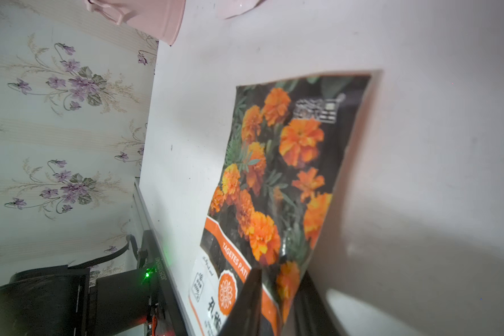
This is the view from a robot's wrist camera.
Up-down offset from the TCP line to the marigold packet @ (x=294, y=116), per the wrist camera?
up 0.067m

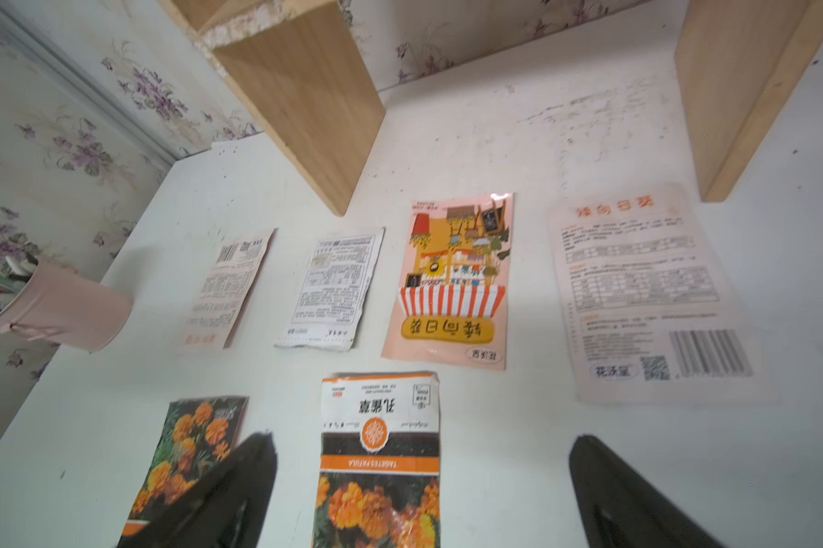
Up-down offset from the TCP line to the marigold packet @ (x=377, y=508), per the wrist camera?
down 0.166m

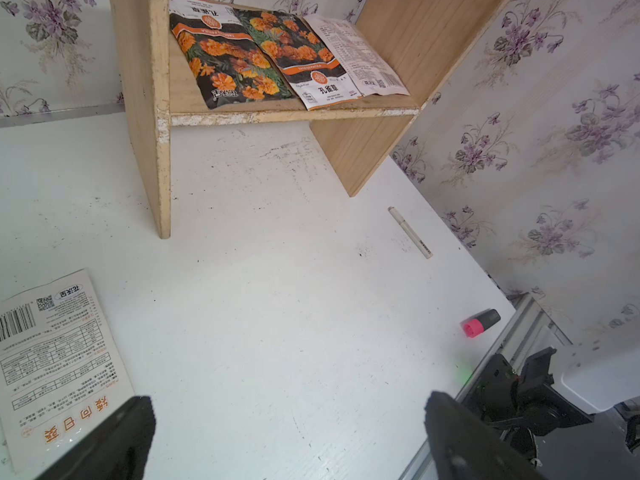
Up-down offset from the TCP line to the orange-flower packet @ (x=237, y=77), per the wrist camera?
up 0.101m

